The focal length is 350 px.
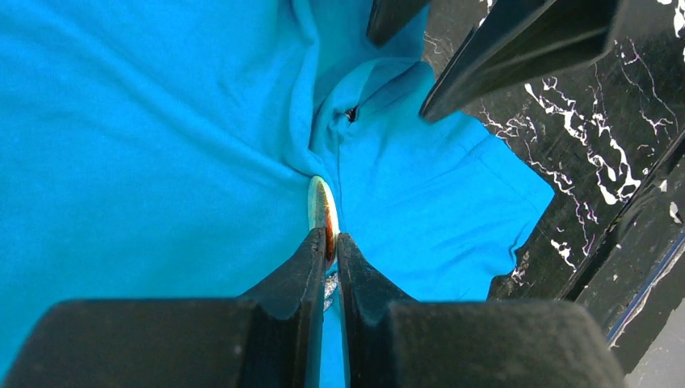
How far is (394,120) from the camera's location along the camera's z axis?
8.70 inches

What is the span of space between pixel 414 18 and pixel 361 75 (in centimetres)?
5.0

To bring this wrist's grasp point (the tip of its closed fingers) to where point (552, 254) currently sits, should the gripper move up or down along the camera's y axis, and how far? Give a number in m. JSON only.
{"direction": "down", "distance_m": 0.029}

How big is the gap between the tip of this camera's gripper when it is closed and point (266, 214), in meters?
0.067

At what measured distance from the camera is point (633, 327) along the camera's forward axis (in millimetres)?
336

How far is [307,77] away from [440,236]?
0.140 m

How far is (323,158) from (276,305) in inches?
5.60

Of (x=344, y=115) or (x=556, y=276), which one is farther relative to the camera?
(x=556, y=276)

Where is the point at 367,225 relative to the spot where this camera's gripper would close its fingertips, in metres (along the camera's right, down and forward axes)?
(0.022, 0.000, 0.077)

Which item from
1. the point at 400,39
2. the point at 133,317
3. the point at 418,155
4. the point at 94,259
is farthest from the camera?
the point at 418,155

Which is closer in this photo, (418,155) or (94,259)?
(94,259)

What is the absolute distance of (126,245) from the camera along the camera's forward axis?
0.185 m

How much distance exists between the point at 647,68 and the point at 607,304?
0.211m

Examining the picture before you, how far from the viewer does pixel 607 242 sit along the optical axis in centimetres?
31.0

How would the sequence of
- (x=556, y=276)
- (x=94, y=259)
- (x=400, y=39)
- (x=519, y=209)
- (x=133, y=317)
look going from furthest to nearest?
(x=556, y=276) > (x=519, y=209) > (x=400, y=39) > (x=94, y=259) > (x=133, y=317)

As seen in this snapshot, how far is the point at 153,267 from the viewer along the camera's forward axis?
0.190m

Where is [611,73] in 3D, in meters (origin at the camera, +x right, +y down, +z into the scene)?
(0.221, -0.100, 0.277)

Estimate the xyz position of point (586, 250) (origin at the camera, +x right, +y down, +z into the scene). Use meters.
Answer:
(0.217, 0.046, 0.300)

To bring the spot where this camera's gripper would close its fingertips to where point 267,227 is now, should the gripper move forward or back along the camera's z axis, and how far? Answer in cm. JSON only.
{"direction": "forward", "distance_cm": 5.5}

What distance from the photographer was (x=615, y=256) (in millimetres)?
318

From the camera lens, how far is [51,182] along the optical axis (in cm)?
17.1

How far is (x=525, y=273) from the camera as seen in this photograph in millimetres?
281

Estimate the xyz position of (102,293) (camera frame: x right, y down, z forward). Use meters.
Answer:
(-0.125, 0.051, 0.185)

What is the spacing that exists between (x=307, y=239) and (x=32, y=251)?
0.486 ft

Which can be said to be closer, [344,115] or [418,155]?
[344,115]

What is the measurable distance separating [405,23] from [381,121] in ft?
0.186

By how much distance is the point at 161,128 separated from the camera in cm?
18.1
